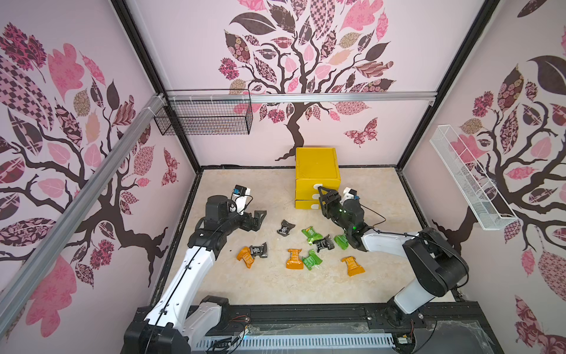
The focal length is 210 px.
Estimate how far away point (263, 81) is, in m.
0.93
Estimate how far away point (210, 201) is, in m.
0.60
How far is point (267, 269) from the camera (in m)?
0.87
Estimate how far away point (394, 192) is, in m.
1.13
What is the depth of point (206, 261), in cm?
51.3
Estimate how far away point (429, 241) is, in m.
0.53
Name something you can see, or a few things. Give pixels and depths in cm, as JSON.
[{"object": "black wire basket", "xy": [174, 117], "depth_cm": 99.7}, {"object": "white wire shelf basket", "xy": [460, 168], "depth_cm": 84.4}]
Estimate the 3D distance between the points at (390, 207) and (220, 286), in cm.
85.3
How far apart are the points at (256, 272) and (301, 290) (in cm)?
19.4
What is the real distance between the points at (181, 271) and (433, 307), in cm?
87.0
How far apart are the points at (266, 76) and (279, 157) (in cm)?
44.4
